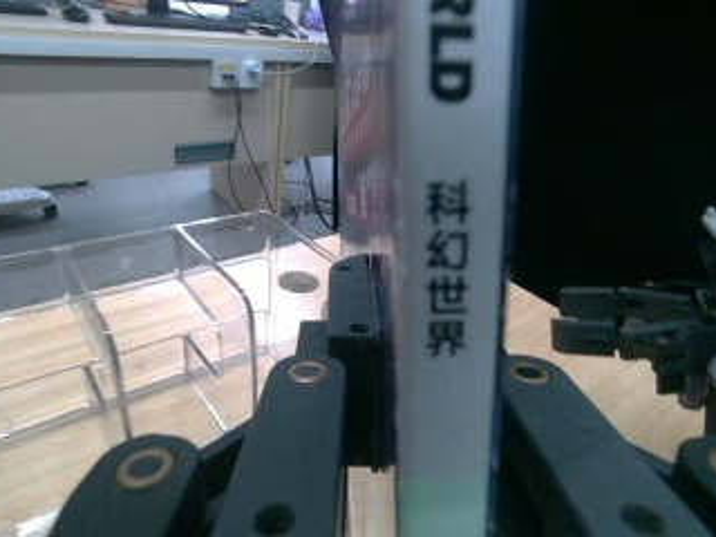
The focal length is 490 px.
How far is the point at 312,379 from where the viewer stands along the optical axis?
73mm

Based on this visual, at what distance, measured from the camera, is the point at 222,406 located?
0.395m

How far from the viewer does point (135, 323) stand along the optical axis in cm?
46.7

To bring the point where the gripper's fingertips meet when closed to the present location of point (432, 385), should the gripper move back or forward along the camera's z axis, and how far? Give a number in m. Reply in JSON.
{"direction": "back", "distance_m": 0.059}

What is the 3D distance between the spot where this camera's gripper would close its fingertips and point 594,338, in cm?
25.7

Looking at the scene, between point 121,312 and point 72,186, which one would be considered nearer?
point 121,312

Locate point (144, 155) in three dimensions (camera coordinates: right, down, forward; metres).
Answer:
(-0.653, -0.345, 1.448)

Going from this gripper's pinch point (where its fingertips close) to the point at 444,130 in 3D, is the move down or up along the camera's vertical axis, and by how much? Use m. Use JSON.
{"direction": "up", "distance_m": 0.019}

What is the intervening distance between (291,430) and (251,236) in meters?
0.354

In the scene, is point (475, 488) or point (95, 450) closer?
point (475, 488)

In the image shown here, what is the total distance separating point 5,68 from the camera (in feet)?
3.750

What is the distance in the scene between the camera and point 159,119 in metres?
1.425

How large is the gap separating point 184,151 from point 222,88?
0.230 meters

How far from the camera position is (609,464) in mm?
56

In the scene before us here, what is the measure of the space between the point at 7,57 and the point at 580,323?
1399 mm

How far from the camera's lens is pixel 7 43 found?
110.9 cm

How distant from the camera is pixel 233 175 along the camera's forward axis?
170.1 cm

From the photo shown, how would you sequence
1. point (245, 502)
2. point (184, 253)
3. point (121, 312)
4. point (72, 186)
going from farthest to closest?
1. point (72, 186)
2. point (121, 312)
3. point (184, 253)
4. point (245, 502)

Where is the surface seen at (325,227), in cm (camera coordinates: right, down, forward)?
(-13.9, -17.5, 205.2)

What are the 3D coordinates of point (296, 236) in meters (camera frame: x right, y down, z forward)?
(-0.049, -0.026, 0.383)

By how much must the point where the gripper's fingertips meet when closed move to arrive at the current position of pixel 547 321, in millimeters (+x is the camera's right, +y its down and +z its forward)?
(217, 56, 469)

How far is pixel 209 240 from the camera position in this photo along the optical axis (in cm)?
37.8

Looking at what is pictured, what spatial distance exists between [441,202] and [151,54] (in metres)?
1.510

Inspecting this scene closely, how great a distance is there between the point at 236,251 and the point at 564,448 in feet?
1.204

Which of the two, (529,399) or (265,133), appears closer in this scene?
(529,399)

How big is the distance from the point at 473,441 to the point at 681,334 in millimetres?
299

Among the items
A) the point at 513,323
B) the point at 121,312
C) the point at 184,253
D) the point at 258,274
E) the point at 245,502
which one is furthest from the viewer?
the point at 513,323
